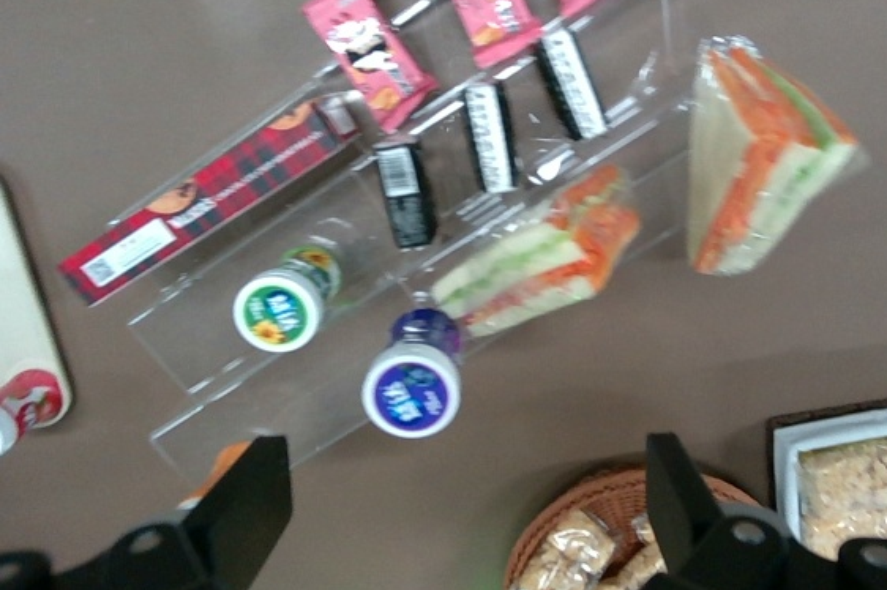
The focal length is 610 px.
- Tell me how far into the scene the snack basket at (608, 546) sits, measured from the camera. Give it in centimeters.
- 58.1 centimetres
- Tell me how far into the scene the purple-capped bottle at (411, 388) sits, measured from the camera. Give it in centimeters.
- 35.3 centimetres
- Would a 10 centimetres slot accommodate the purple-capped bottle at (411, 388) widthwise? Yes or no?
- Yes
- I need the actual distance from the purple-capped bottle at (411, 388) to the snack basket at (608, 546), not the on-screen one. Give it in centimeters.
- 34.6 centimetres
